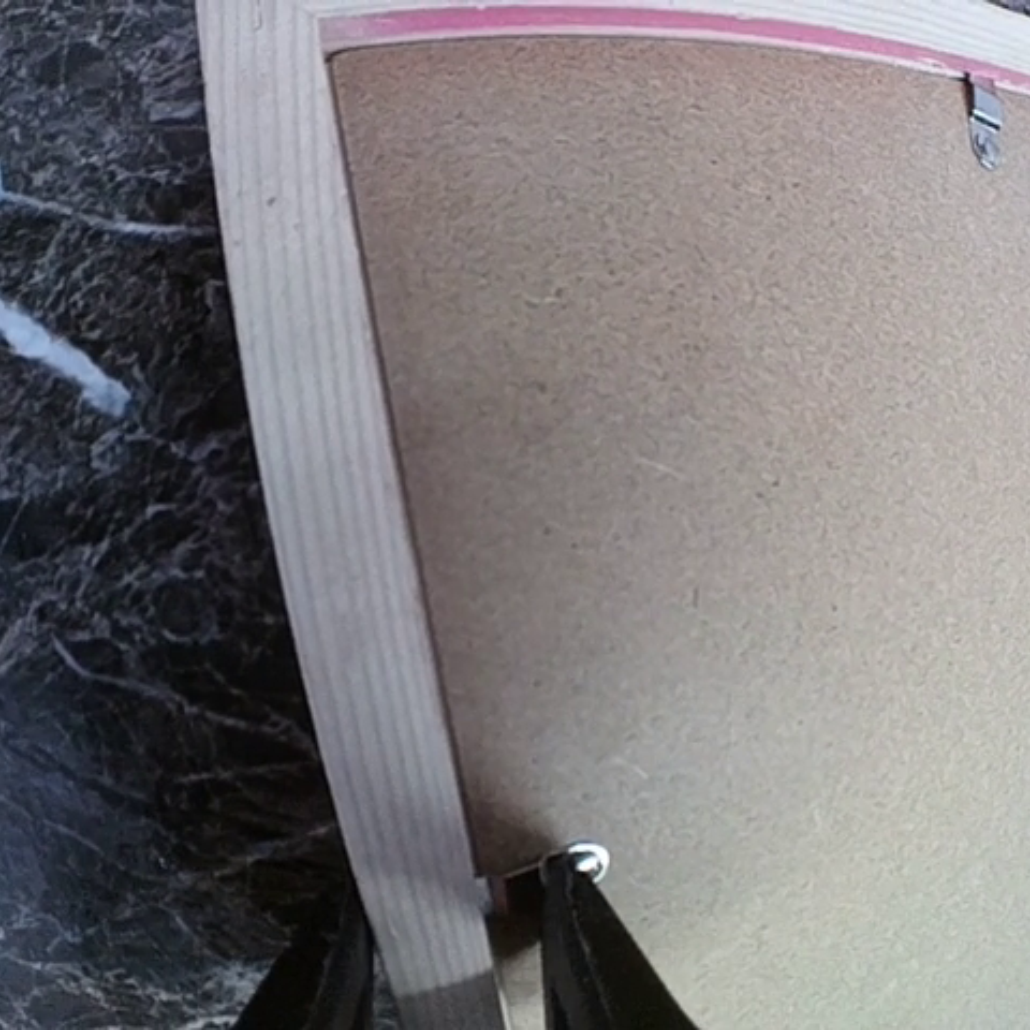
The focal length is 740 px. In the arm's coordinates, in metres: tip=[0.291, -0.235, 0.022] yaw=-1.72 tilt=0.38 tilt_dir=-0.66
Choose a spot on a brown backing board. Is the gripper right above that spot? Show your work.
Brown backing board: at (767, 387)
Spot straight below the gripper: (455, 900)
Offset right in the image ~ 0.049 m
Offset up in the image ~ 0.071 m
Image right, in the arm's axes = (cos(yaw), sin(yaw)) = (cos(-1.72), sin(-1.72)) = (-0.149, -0.989)
Image up, in the arm's axes = (-sin(yaw), cos(yaw)) = (0.989, -0.149)
Move = offset right * image right + offset up * image up = 0.049 * (-0.149, -0.989) + 0.071 * (0.989, -0.149) = (0.063, -0.059) m
Goal = tip + move = (0.291, -0.235) + (0.063, -0.059) = (0.354, -0.294) m
Length of the move = sqrt(0.063**2 + (-0.059)**2) = 0.086 m
Lined up (within 0.02 m)? 0.086 >= 0.02, so no
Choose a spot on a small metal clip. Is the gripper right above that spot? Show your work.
Small metal clip: at (986, 108)
Spot straight below the gripper: (455, 900)
Offset right in the image ~ 0.111 m
Offset up in the image ~ 0.132 m
Image right, in the arm's axes = (cos(yaw), sin(yaw)) = (cos(-1.72), sin(-1.72)) = (-0.149, -0.989)
Image up, in the arm's axes = (-sin(yaw), cos(yaw)) = (0.989, -0.149)
Move = offset right * image right + offset up * image up = 0.111 * (-0.149, -0.989) + 0.132 * (0.989, -0.149) = (0.114, -0.129) m
Goal = tip + move = (0.291, -0.235) + (0.114, -0.129) = (0.405, -0.364) m
Length of the move = sqrt(0.114**2 + (-0.129)**2) = 0.172 m
Lined up (within 0.02 m)? 0.172 >= 0.02, so no
